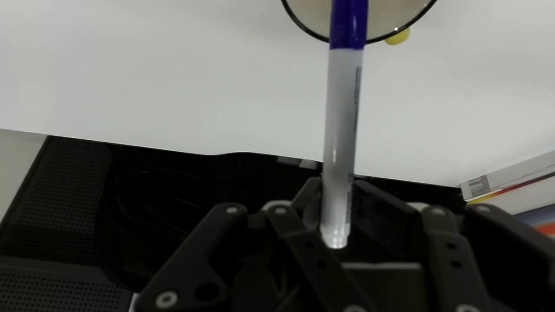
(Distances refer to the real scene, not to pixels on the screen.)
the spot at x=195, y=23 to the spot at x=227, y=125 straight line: 17.7 cm.
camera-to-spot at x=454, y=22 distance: 29.5 cm.
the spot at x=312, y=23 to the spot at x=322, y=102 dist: 20.1 cm.
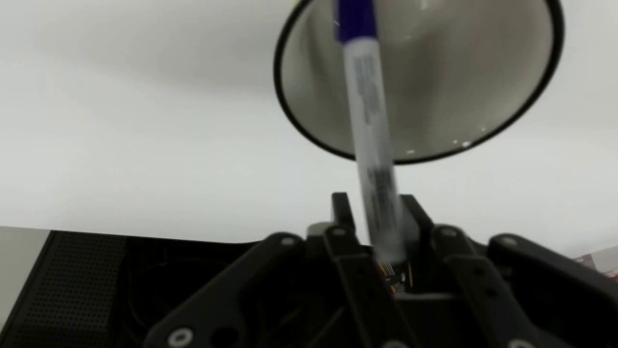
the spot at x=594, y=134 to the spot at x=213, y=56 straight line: 28.7 cm.
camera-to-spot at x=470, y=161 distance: 31.1 cm.
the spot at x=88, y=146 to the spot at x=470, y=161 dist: 34.5 cm.
